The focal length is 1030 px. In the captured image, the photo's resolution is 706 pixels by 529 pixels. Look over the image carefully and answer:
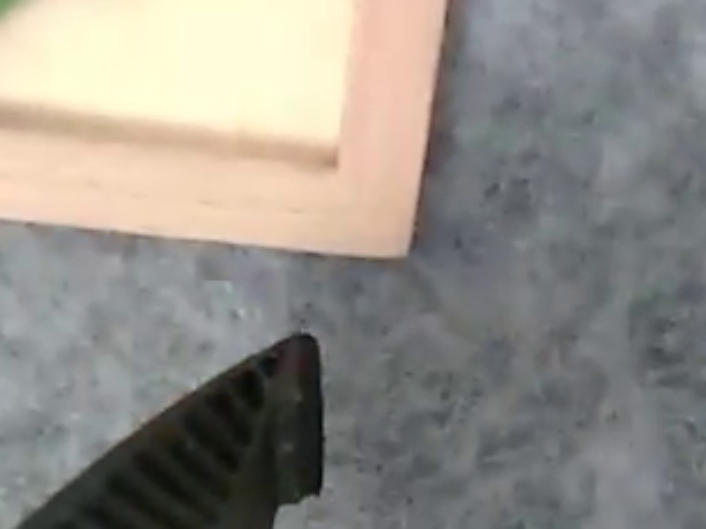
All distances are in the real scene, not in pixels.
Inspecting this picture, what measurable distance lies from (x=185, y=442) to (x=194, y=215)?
0.029 metres

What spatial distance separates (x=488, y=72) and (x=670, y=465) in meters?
0.060

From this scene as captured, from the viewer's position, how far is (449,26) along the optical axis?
0.129 metres

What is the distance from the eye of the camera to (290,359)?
0.118 metres

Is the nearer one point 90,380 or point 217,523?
point 217,523

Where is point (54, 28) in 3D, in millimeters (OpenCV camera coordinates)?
(-35, -28, 124)

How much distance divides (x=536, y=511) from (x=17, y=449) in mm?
69

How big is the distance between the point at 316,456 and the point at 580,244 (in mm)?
45

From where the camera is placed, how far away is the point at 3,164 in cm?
12.1

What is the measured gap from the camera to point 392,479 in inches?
5.51

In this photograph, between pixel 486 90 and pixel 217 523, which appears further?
pixel 486 90

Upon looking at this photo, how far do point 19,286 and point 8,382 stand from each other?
1.2 cm

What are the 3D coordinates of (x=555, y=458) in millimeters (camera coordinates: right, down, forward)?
(27, 26, 141)

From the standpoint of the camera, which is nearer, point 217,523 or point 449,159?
point 217,523

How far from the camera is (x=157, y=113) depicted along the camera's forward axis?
12.6cm

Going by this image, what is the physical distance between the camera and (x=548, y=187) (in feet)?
0.439

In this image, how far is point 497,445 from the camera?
0.459ft

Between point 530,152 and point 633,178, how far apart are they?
14mm

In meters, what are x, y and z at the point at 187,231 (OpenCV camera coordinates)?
(-0.019, -0.004, 0.123)

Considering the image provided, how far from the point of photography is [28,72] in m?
0.124

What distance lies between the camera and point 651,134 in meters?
0.133
